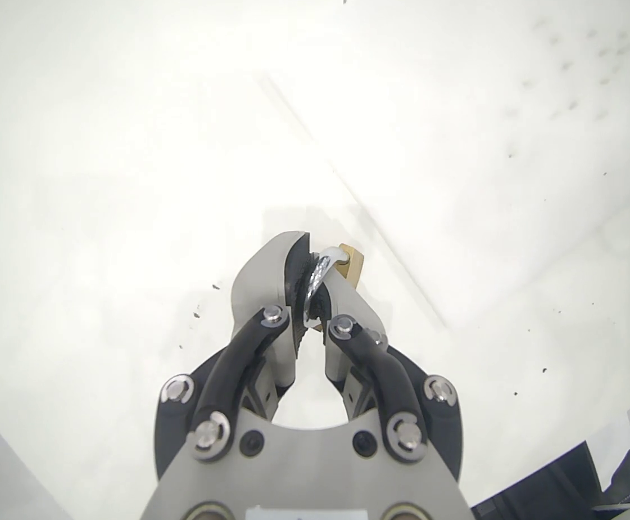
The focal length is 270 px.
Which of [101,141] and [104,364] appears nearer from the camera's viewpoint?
[101,141]

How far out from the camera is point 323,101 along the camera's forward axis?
0.513 ft

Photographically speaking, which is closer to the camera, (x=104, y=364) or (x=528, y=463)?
(x=104, y=364)

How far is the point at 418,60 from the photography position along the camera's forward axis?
6.02 inches

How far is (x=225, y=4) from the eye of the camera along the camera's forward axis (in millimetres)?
147

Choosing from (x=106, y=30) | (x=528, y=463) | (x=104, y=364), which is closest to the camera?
(x=106, y=30)

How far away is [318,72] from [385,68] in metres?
0.039

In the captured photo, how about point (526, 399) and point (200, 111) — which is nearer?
point (200, 111)

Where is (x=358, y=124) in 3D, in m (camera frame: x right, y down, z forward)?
(0.026, -0.081, 0.159)

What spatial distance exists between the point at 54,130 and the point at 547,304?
0.342 metres

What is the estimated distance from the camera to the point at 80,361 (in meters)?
0.181

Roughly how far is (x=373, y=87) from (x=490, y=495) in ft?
1.044

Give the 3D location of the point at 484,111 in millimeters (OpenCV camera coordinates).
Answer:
(102, -90, 157)

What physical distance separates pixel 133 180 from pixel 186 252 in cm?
5.4

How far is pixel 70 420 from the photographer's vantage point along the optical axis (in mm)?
189

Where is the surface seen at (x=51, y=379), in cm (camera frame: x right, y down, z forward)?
(-19.3, 8.8, 18.3)

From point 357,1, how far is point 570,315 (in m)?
0.247

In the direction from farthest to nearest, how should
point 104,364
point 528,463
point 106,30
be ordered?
point 528,463 > point 104,364 > point 106,30

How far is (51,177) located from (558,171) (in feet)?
1.062

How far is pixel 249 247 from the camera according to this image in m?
0.170

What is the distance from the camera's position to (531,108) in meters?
0.157

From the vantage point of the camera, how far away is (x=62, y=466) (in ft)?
0.647

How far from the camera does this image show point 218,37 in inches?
5.91
